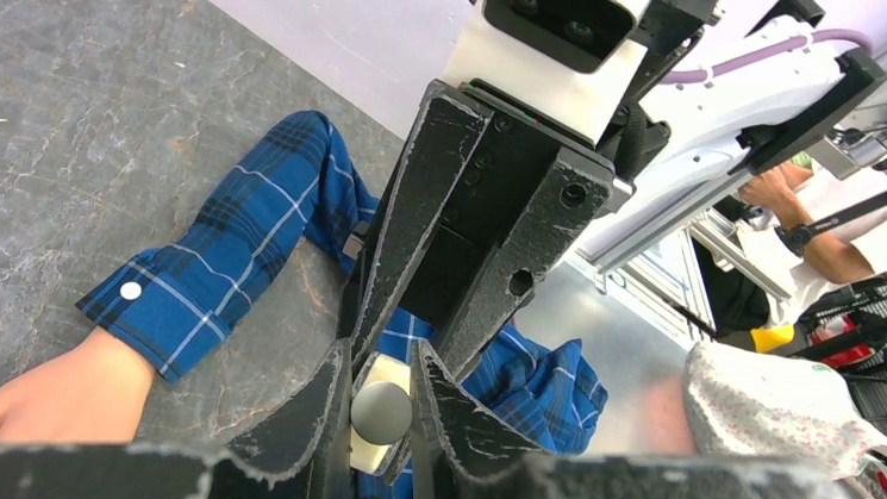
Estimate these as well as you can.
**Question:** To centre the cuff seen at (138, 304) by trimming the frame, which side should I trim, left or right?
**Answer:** right

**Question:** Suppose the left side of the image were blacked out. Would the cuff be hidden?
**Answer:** yes

